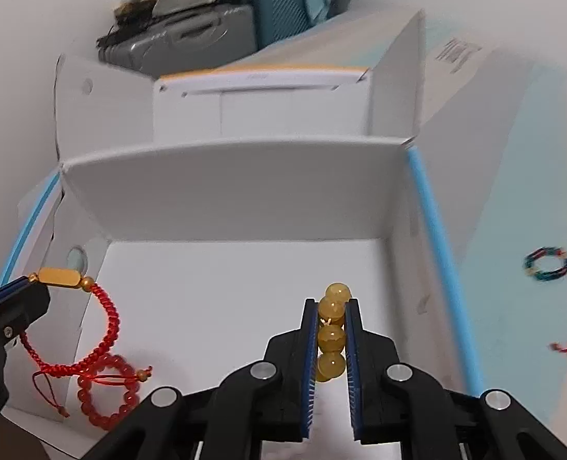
distance camera to the spot at (551, 424) (mm)	161
camera distance the spot at (306, 210) minus the spot at (351, 319) (mm)	188
point-to-point distance the spot at (428, 439)–the spot at (551, 424) (mm)	257
the spot at (439, 235) distance to camera (mm)	172
Euclidean distance the spot at (504, 166) to the spot at (306, 210) (mm)	349
the spot at (428, 439) depth estimate (mm)	51
farther from viewpoint the spot at (154, 154) vs the spot at (504, 166)	spot at (504, 166)
